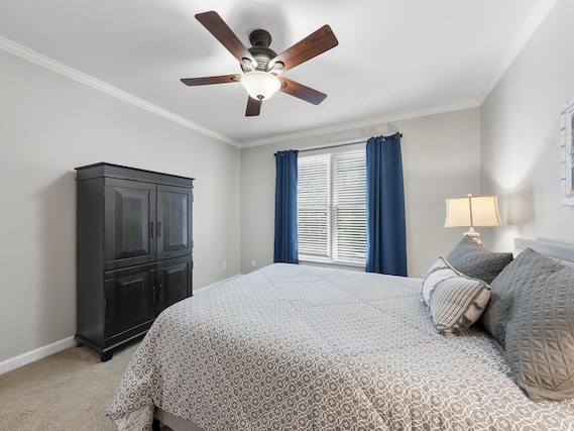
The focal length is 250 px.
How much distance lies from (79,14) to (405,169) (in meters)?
3.62

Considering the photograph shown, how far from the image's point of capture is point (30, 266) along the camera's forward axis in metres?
2.04

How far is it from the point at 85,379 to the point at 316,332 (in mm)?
1956

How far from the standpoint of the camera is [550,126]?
1697mm

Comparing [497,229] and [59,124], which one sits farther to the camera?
[497,229]

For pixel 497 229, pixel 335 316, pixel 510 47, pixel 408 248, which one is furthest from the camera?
pixel 408 248

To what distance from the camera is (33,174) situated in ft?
6.74

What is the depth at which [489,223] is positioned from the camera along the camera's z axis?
2.24m

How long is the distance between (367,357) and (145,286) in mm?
2284

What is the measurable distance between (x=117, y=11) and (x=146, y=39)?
0.90ft

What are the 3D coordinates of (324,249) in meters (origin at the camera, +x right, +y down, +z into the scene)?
(0.59, 0.55, 4.03)

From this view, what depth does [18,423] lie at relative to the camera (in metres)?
1.43

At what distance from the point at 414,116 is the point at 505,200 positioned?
1580 mm

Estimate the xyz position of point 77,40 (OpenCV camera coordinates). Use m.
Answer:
(-1.68, -1.39, 1.90)

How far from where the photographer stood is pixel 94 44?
1946 mm

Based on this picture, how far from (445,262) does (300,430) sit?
1.39 metres

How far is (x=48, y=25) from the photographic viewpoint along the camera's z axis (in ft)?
5.69

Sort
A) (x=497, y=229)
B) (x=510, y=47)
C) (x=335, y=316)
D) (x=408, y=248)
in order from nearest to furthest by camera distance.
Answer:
1. (x=335, y=316)
2. (x=510, y=47)
3. (x=497, y=229)
4. (x=408, y=248)

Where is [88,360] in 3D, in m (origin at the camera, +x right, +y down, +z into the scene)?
(-1.74, 1.27, 2.09)

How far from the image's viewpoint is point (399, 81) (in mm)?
2649

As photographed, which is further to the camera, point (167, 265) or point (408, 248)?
point (408, 248)

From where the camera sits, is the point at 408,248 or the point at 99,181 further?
the point at 408,248

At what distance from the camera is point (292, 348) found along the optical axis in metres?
1.08
